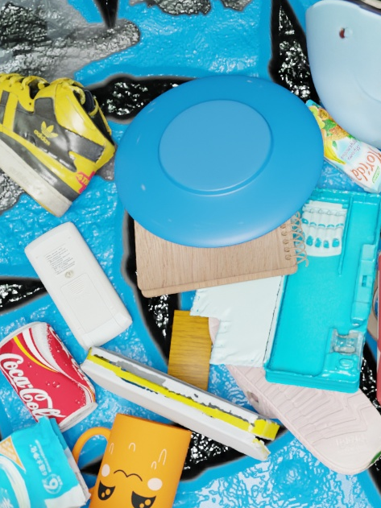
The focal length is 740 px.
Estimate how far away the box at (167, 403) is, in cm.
72.0
